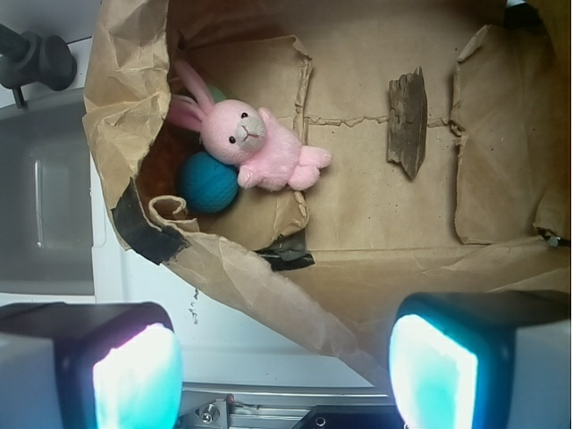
1. Judging by the image, how wide do you think the wood chip at pixel [408, 121] is?
Roughly 1.0 inches
2. What's the depth to the wood chip at pixel [408, 121]?
Roughly 7.4 inches
3. Whats the length of the wood chip at pixel [408, 121]
Roughly 2.6 inches
